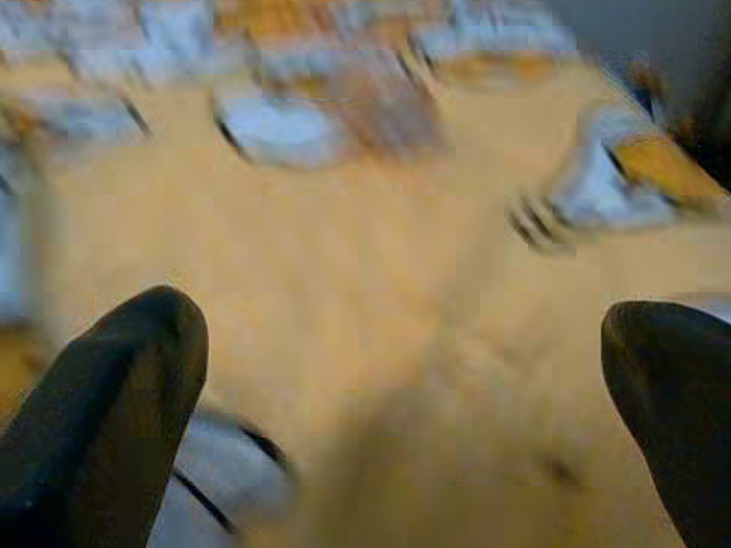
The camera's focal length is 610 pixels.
Depth estimate for pixel (261,138), please.
approx. 17.4 inches
Can you tell how far pixel (672,444) is from the camera?
approx. 3.5 inches
Relative to the camera, is pixel (462,214) farther off than pixel (274,447)? Yes or no?
yes
distance pixel (261,138) and pixel (509,463)
approx. 11.5 inches
How do pixel (509,463) and pixel (395,177) compare, which is closer to the camera?
pixel (509,463)
How far off is pixel (472,468) from whoever took this picture?
approx. 9.8 inches
Could you tell me how far apart pixel (472,468) and pixel (672,444) really are?
approx. 6.6 inches
